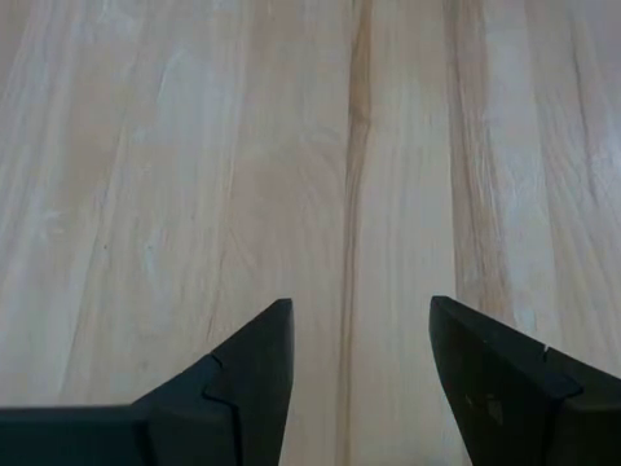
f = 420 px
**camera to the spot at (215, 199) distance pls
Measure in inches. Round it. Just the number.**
7

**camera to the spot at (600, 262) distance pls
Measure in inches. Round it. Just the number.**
7

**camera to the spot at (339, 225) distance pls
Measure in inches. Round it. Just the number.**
7

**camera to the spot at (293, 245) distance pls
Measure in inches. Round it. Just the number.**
7

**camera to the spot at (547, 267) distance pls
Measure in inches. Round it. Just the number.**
7

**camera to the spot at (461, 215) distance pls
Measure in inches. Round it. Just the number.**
7

